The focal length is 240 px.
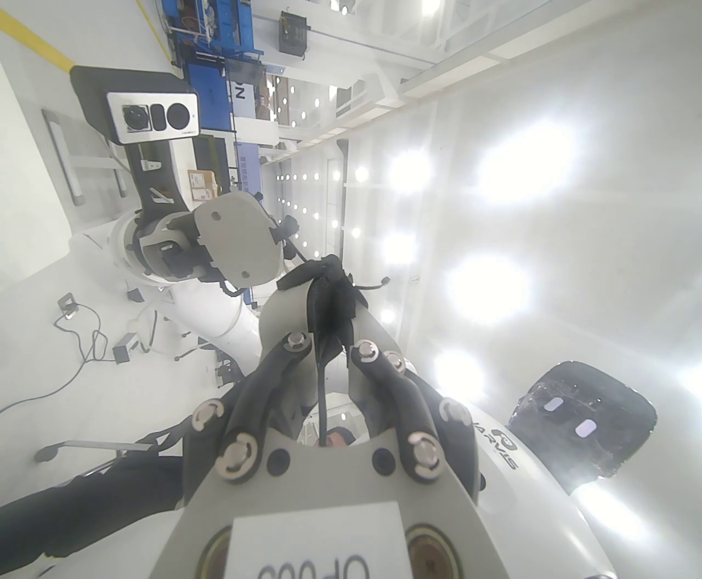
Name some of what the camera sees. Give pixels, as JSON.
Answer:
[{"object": "strap", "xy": [322, 377]}]

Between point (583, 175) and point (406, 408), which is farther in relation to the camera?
point (583, 175)

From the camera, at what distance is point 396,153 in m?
4.914

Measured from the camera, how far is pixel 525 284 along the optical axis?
3389mm

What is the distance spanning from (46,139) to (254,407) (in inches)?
83.60

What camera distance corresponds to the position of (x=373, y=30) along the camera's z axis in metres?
4.545

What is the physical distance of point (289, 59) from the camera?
14.201ft

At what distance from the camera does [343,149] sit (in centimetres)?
596.3

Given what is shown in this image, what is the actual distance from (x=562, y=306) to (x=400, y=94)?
4.530m

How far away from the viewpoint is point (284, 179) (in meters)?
6.781

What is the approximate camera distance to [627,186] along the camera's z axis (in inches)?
98.28

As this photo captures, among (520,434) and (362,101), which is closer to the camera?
(520,434)

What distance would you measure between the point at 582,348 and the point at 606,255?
45.29 inches

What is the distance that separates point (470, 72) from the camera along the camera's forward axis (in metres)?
3.800

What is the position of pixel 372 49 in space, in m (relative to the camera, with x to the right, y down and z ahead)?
(0.663, -4.586, 4.704)

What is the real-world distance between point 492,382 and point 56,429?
16.017 ft

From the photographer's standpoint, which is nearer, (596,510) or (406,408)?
(406,408)

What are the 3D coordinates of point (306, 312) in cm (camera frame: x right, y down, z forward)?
(-1.4, 1.2, 11.2)
